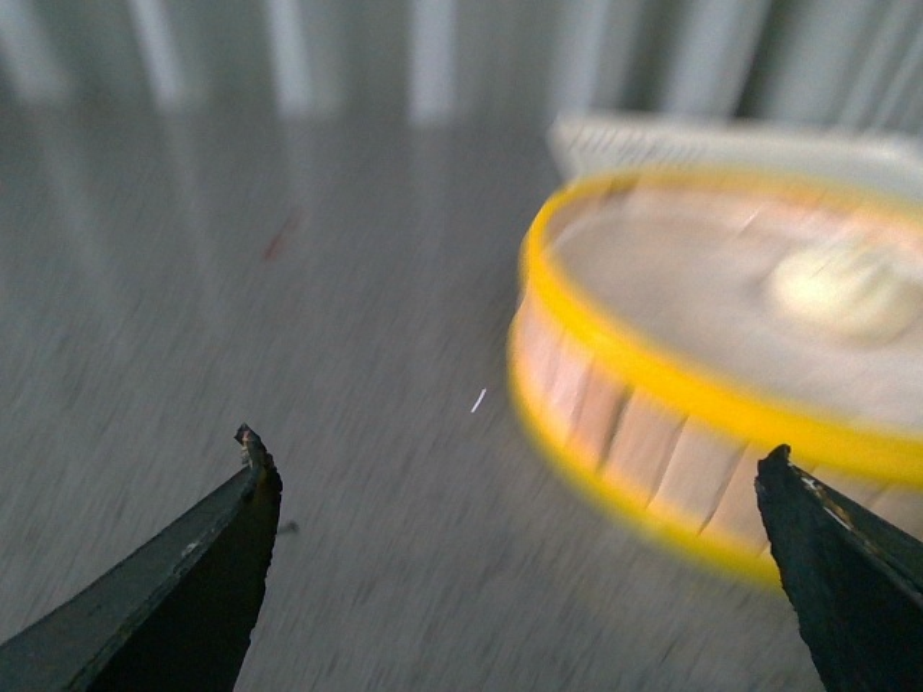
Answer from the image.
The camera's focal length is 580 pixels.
**Say whether the arm needs to shift left or right to align with the basket seen at (678, 418). Answer in a sentence.**
To line up with the basket seen at (678, 418), the gripper must shift right.

**Along the approach axis, how far is the bun seen at (844, 286) ahead of the jaws (centimeters)? Answer in a sentence.**
Moving straight along its axis, the tool tip reaches the level of the bun seen at (844, 286) after 17.4 cm.

**How far must I push the gripper forward so the fingertips line up with the basket seen at (678, 418) (centimeters)? Answer in a sentence.**
Measured along the approach axis, the fingertips are short of the basket seen at (678, 418) by 6.1 cm.

**Is the bun seen at (844, 286) on the left or right of the gripper as seen in the photo? Answer in a sentence.**
For alignment with the bun seen at (844, 286), the direction of travel is right.

